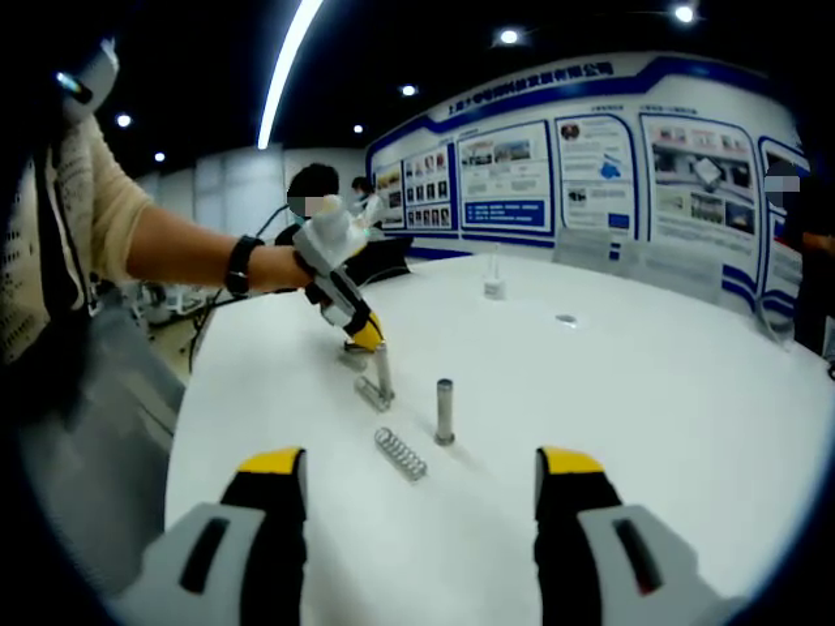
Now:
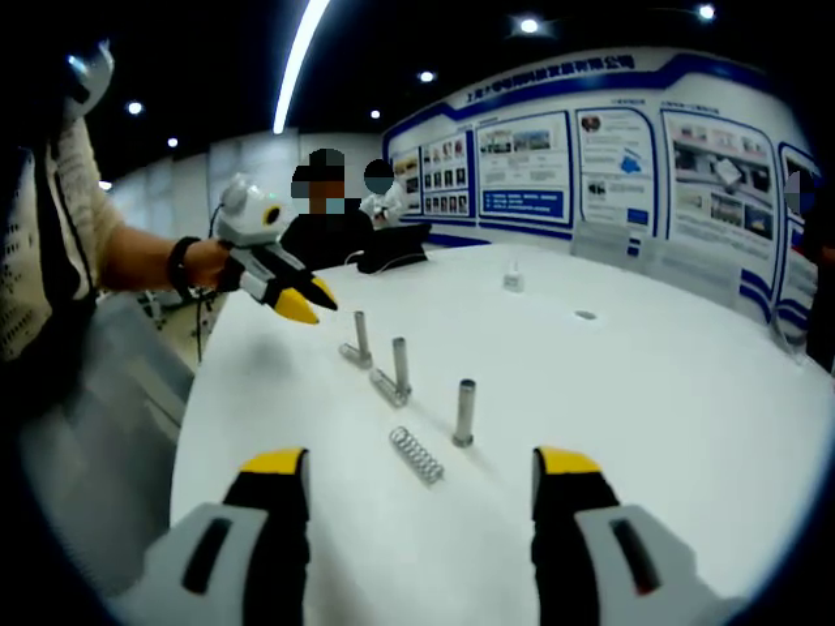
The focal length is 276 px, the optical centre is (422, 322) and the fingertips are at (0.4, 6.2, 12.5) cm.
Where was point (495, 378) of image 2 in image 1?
[476, 381]
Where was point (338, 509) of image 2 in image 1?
[329, 507]
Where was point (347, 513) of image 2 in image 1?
[338, 511]
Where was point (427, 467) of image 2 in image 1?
[410, 465]
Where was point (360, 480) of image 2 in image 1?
[348, 478]
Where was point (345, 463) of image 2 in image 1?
[333, 463]
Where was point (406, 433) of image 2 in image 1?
[390, 434]
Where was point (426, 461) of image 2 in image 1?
[410, 459]
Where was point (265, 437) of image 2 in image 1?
[257, 440]
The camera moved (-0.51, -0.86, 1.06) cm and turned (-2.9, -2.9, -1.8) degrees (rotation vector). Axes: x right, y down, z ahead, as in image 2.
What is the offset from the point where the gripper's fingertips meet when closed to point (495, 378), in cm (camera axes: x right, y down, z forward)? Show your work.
Match in image 1: (476, 381)
Lens distortion: small
With the camera's turn undone = (476, 381) rotated by (2.9, 2.9, 1.8) degrees = (488, 369)
Parallax in y = 369 - 378 = -9 px, too small to triangulate
Depth ≈ 27.4 cm
Right of the camera ≈ 7.5 cm
Down from the camera ≈ 5.8 cm
Offset = (right, down, depth) - fingertips = (7.5, 5.8, 27.4) - (0.4, 6.2, 12.5) = (7.1, -0.4, 14.9) cm
If I closed now, would that point be between the fingertips? no
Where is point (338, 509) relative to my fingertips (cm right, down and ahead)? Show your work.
Match in image 1: (329, 507)
Lens distortion: significant, but it mostly cancels in the depth
With the camera's turn undone = (329, 507) rotated by (2.9, 2.9, 1.8) degrees = (342, 482)
Parallax in y = 482 - 509 = -27 px
Pixels from centre = 482 - 322 = 160 px
Depth = (focal length · move down - pixels from centre · move ahead) / parallax = (276 · (-0.86) - 160 · 1.06) / (-27) = (-237.36 - 169.6) / (-27) = -406.96 / (-27) = 15.1 cm
Right of the camera ≈ -5.7 cm
Down from the camera ≈ 12.8 cm
Offset = (right, down, depth) - fingertips = (-5.7, 12.8, 15.1) - (0.4, 6.2, 12.5) = (-6.1, 6.6, 2.6) cm
If I closed now, would that point be between the fingertips? no
